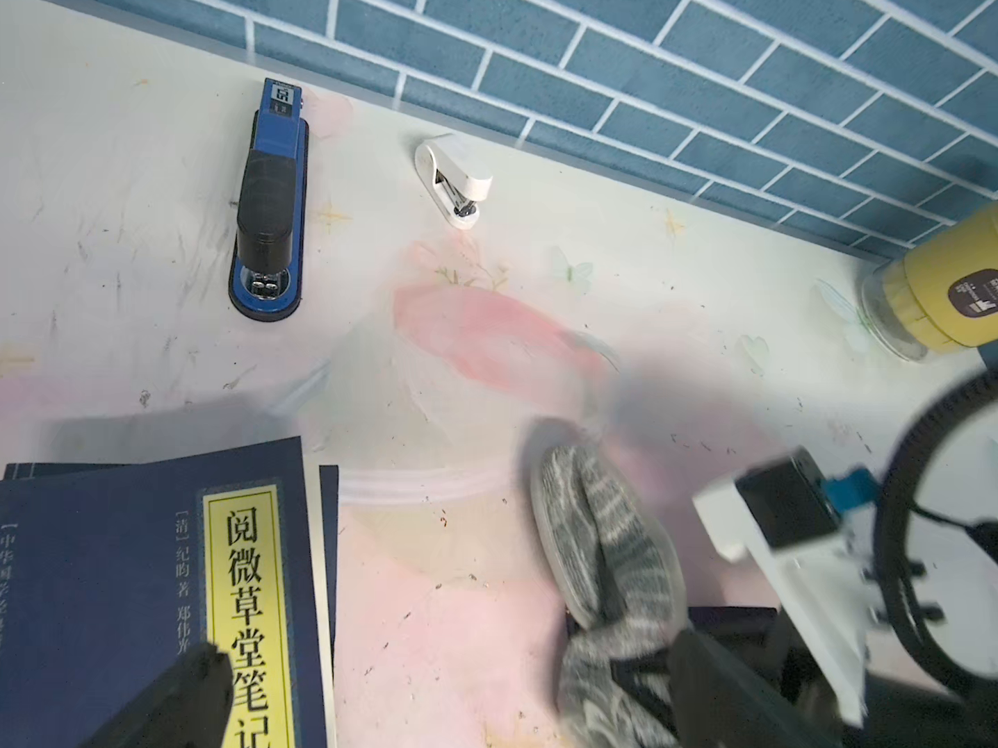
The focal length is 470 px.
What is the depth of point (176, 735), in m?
0.073
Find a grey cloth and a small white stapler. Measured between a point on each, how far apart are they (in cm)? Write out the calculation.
Grey cloth: at (610, 552), depth ≈ 27.3 cm
Small white stapler: at (457, 176), depth ≈ 33.0 cm
Gap across the image ≈ 24.6 cm
Depth gap = 33.0 − 27.3 = 5.7 cm
Distance = √(gap across the image² + depth gap²) = √(24.6² + 5.7²) = 25.3 cm
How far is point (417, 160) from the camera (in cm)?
35.7
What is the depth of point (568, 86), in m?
0.405
